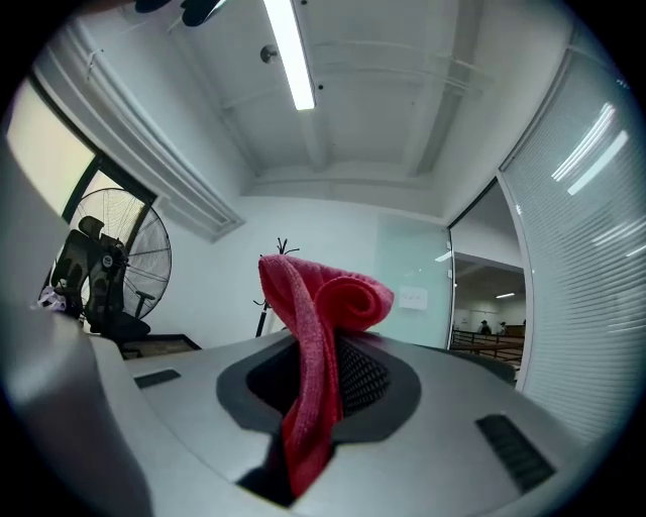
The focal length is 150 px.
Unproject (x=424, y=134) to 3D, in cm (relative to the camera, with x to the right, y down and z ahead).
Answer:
(129.4, -153.3, 141.7)

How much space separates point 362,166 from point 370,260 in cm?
165.0

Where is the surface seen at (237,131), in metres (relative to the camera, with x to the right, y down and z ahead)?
(-1.377, -1.997, 1.867)

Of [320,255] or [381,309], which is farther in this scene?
[320,255]

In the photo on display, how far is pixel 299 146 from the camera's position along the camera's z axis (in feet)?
7.119

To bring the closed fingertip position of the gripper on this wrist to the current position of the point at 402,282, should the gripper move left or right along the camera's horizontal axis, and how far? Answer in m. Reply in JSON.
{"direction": "right", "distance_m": 0.822}

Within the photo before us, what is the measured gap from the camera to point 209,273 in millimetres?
1940

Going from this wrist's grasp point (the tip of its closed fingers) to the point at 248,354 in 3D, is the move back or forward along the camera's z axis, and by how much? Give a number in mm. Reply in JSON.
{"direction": "back", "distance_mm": 48}

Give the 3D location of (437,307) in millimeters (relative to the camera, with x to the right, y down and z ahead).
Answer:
(1167, 534, 1288)

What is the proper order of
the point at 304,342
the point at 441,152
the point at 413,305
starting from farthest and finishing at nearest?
the point at 441,152, the point at 413,305, the point at 304,342

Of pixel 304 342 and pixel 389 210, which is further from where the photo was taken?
pixel 389 210

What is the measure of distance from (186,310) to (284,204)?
7.298 feet

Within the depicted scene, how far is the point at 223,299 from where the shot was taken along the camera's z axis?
1.751m

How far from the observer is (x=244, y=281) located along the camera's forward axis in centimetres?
178.6

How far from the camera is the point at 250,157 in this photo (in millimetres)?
2291

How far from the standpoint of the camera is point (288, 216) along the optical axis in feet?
6.642

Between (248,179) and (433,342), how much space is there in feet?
11.729

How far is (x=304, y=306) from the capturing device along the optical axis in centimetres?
8.6

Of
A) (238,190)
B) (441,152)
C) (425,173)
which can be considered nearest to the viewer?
(441,152)

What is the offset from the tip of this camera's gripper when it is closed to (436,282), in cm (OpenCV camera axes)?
(120.9, 23.5, 127.1)

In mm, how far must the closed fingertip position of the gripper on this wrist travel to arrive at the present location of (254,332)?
1830

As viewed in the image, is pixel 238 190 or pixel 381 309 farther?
pixel 238 190

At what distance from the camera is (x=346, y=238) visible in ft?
5.719

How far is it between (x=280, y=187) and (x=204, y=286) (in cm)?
193.9

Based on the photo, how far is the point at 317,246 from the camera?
176.9 centimetres

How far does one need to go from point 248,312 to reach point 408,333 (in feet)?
5.719

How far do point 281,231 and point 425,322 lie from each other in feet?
6.434
